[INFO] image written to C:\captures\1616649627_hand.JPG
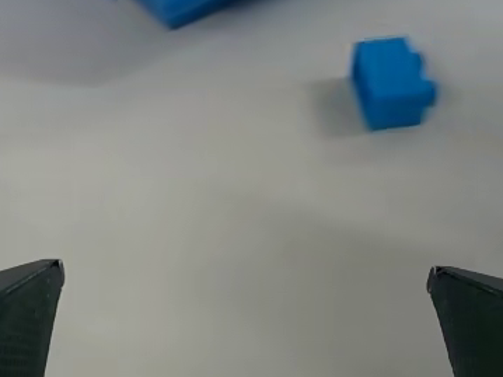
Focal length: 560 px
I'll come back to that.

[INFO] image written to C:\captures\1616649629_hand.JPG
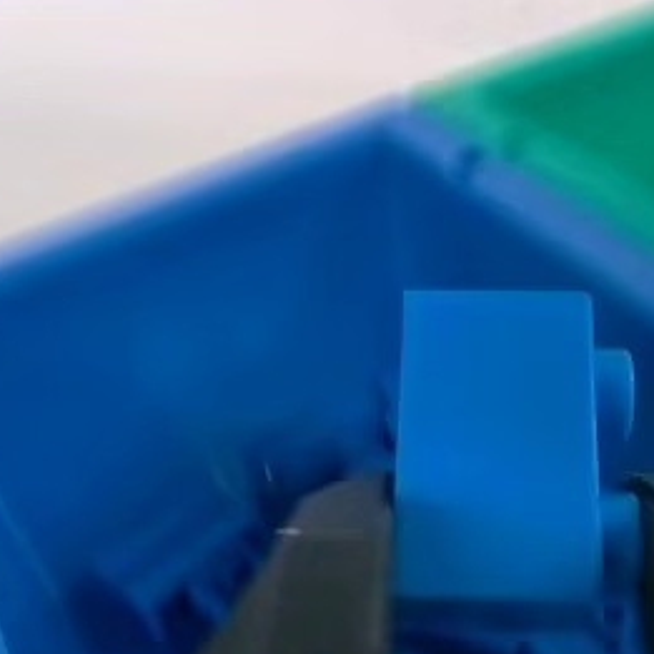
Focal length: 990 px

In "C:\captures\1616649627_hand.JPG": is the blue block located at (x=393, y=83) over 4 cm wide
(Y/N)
N
